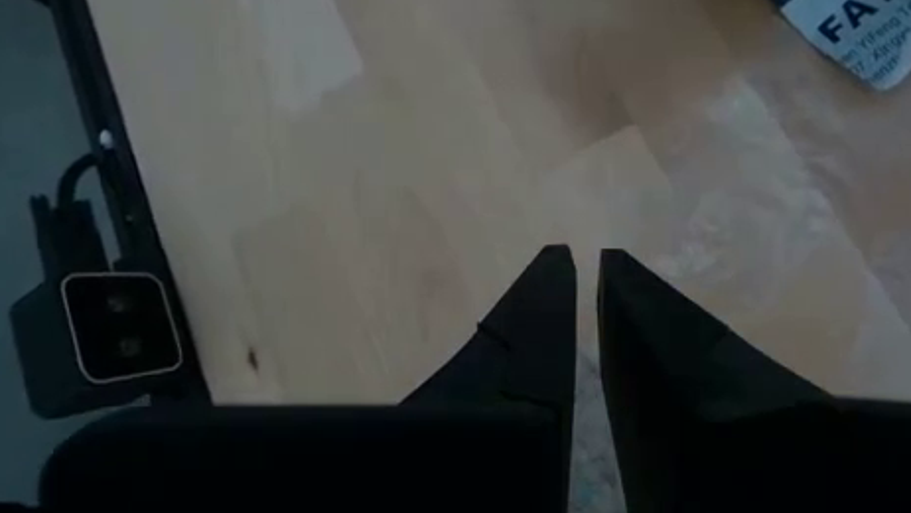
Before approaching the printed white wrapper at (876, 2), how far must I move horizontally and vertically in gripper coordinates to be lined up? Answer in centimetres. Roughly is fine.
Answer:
right: 11 centimetres, then up: 3 centimetres
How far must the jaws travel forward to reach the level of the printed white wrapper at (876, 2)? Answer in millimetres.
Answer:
around 125 millimetres
